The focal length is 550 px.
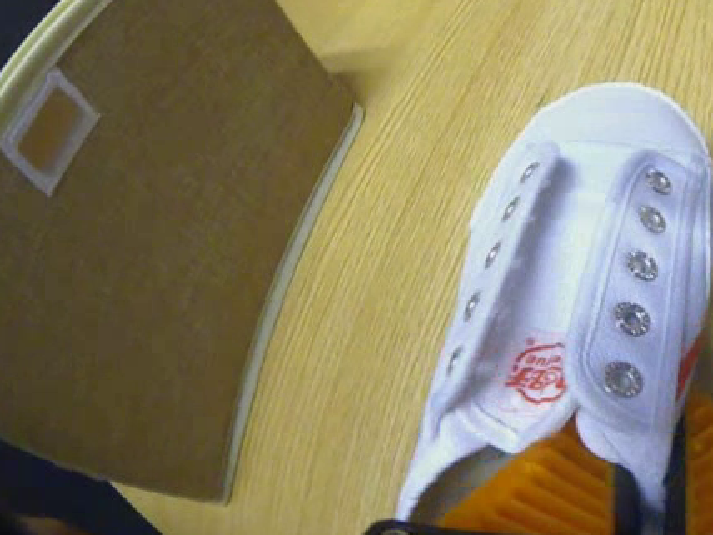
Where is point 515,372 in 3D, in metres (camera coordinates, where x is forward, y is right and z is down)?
(0.133, 0.038, 0.031)

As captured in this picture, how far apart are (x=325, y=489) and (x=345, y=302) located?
0.318 feet

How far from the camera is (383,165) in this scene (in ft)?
0.933

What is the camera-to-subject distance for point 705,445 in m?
0.101

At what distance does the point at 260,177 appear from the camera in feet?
0.893

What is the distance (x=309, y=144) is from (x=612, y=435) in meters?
0.233

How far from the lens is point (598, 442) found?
110 mm

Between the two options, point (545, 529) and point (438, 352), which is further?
point (438, 352)

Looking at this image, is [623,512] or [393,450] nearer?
[623,512]

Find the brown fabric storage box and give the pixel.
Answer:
(115, 252)

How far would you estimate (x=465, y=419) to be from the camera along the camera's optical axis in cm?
13.5

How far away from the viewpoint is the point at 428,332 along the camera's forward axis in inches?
8.65

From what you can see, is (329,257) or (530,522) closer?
(530,522)

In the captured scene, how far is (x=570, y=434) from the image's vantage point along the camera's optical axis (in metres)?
0.119

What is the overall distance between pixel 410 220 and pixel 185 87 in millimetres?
125

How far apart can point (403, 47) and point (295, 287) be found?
0.188m

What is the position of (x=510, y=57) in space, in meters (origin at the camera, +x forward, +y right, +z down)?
(0.270, 0.077, -0.131)

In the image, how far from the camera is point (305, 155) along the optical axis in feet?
0.961
